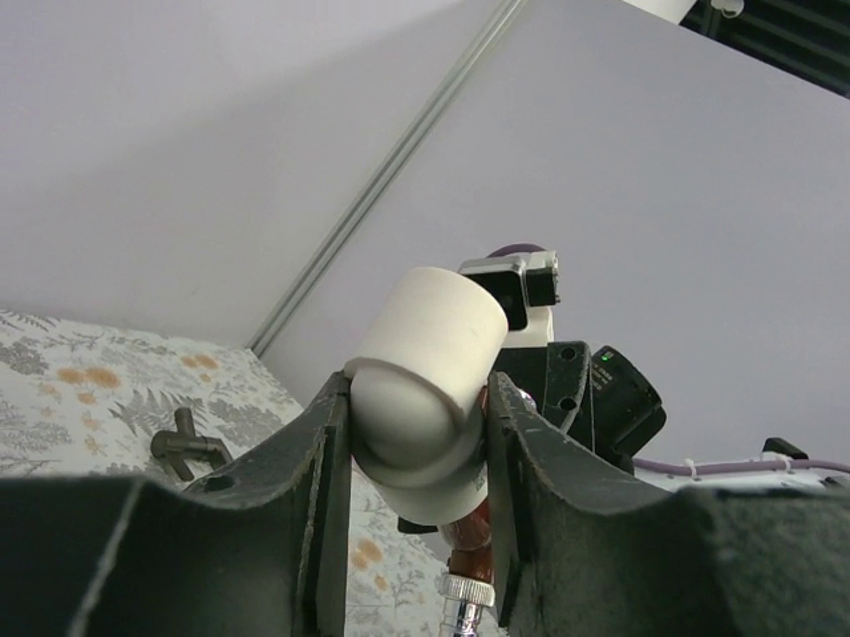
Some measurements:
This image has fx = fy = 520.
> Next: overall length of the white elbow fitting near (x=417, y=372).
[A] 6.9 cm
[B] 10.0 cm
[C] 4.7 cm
[A]
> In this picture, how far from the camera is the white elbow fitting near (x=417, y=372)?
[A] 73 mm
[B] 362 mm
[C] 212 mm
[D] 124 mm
[D]
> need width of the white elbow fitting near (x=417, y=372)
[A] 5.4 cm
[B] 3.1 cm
[B]
